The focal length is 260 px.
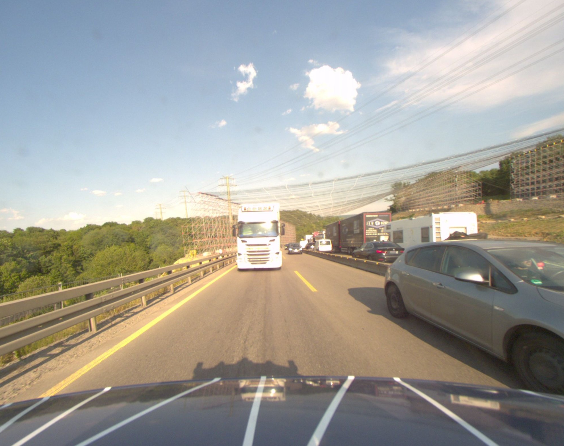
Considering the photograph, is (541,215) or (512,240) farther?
(541,215)

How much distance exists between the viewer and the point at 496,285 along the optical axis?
3.73 meters

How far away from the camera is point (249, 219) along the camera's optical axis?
13854 mm

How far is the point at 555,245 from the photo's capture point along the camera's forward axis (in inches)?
2336

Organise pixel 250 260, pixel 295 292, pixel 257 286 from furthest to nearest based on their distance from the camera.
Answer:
pixel 250 260 > pixel 257 286 > pixel 295 292

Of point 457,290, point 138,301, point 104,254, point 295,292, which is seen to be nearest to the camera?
point 457,290

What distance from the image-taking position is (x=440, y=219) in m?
14.1

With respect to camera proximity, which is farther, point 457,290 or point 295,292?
point 295,292

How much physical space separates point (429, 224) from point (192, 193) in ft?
196

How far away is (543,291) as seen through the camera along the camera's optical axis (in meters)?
3.40

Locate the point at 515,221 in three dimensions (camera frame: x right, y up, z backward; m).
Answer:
(68.00, 0.18, -81.64)

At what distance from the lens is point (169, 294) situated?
8222 mm

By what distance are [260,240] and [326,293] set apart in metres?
6.81

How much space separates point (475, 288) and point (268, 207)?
1370 centimetres

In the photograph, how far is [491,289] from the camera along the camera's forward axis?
349 centimetres

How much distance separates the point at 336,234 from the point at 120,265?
48.6 metres

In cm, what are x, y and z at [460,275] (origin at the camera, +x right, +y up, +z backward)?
(325, -98, -495)

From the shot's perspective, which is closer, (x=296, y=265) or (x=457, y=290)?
(x=457, y=290)

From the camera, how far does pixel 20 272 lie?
7313 cm

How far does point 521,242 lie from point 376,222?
66711mm

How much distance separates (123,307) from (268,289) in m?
5.07

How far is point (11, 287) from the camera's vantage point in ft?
225

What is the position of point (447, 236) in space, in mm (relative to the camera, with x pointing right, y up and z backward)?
(8393, -708, -13886)
